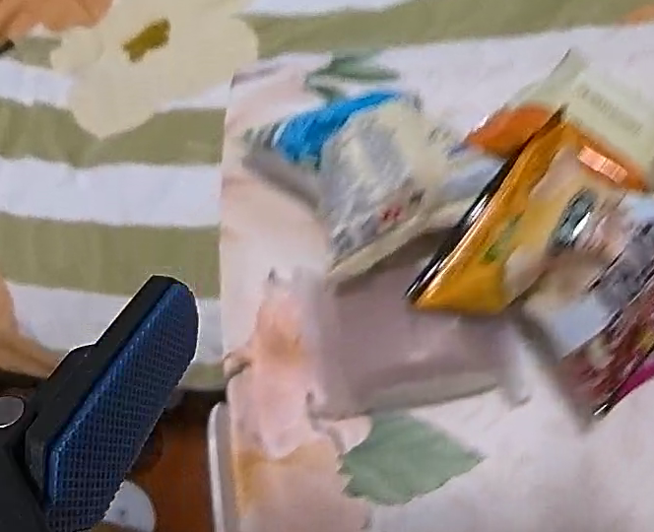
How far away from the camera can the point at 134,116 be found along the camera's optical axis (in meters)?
0.638

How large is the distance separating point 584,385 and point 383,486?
11.0cm

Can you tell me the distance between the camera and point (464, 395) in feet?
0.994

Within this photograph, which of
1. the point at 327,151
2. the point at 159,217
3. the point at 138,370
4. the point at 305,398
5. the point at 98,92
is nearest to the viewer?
the point at 138,370

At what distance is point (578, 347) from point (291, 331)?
0.149 metres

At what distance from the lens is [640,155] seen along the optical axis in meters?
0.281

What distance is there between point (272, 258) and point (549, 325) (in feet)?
0.513

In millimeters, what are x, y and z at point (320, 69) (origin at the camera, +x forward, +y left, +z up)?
(397, 6, 132)

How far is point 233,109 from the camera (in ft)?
1.271

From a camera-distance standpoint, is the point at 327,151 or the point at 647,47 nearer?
the point at 327,151

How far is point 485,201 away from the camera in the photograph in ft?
0.914

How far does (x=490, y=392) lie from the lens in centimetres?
30.1

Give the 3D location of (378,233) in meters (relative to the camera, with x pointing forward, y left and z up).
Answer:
(0.283, -0.024, 0.015)

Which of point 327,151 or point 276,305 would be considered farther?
point 276,305

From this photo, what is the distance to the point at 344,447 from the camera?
0.302m

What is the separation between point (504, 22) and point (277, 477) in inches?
20.49

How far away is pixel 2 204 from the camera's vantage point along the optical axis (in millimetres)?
611

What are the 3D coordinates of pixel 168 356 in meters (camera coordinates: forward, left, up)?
(0.107, 0.029, -0.017)

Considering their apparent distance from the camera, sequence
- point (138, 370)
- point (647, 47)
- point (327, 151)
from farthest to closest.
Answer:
point (647, 47) → point (327, 151) → point (138, 370)

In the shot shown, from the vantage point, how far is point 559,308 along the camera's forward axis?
0.821 ft

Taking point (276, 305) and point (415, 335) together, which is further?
point (276, 305)

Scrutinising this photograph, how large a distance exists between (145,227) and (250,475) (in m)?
0.356

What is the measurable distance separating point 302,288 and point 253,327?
0.035 meters
